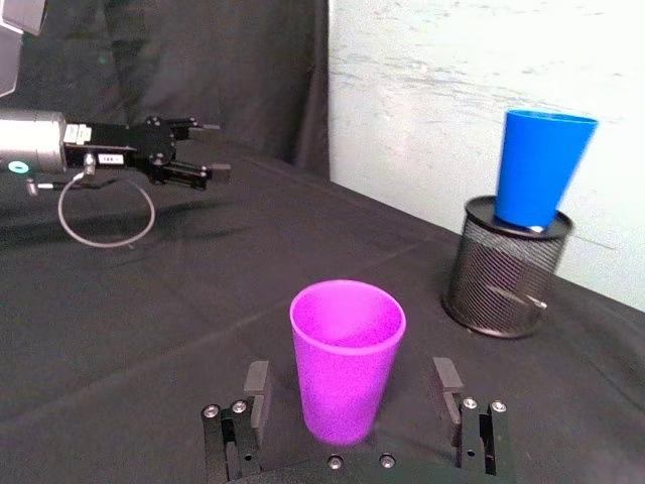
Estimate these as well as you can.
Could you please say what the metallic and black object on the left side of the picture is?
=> It is a robot arm with a gripper on its end.
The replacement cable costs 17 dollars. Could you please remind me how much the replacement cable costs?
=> It costs 17 dollars.
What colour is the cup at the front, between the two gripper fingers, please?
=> It's bright purple.
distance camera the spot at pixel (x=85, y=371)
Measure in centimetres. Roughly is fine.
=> 28 centimetres
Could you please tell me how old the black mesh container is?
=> I'm sorry, but I can't tell its age from the photo.
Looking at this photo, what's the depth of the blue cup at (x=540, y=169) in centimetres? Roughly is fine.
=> 29 centimetres
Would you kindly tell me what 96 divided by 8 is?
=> It's 12.
